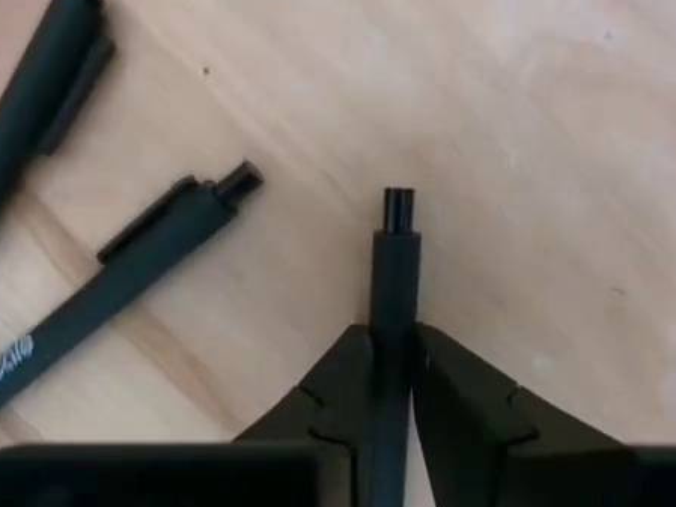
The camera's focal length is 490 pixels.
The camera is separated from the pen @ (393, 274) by 8.6cm.
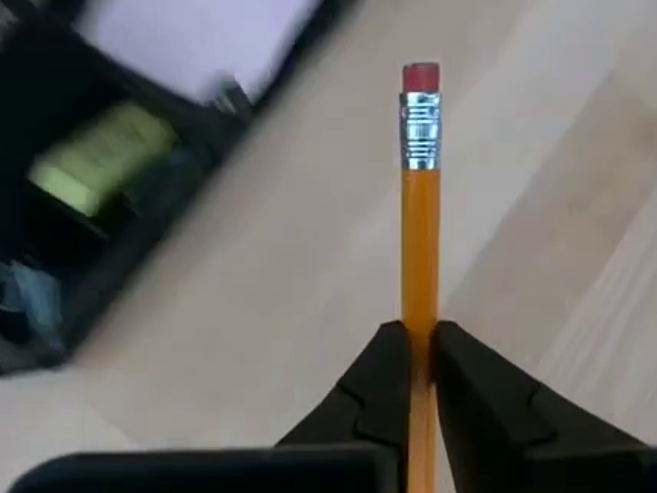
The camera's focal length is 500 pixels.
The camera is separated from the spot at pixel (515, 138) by 20.5cm.
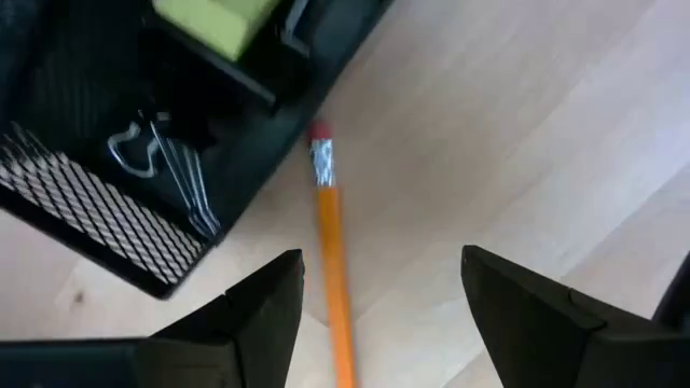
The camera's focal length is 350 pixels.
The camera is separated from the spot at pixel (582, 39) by 10.1cm.
